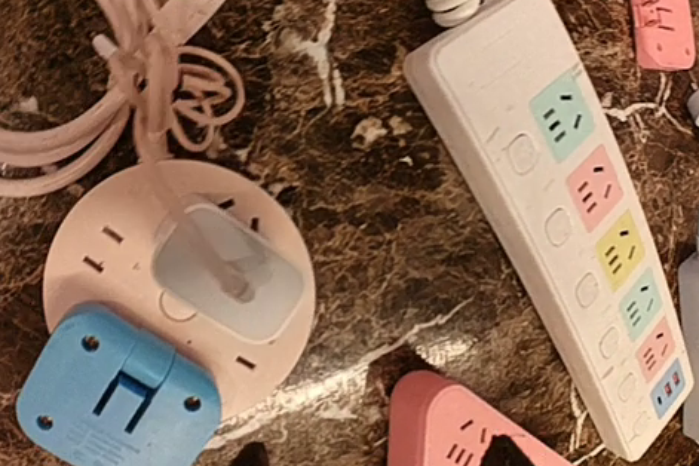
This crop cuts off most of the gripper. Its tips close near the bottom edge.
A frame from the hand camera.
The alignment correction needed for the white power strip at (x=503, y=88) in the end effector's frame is 6 centimetres to the right and 4 centimetres up.
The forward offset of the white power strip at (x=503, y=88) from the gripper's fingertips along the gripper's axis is 15 centimetres.
